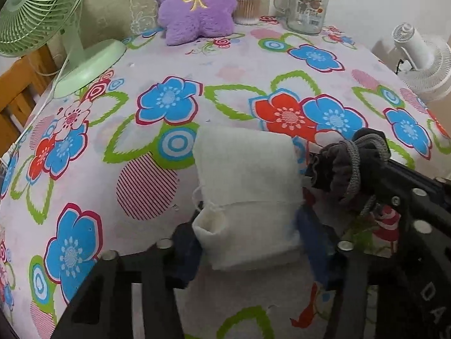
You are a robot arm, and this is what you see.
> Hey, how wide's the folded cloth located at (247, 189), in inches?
2.3
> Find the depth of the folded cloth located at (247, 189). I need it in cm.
10.5
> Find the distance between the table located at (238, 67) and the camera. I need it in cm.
22.3
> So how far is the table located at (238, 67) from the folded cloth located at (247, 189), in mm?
173
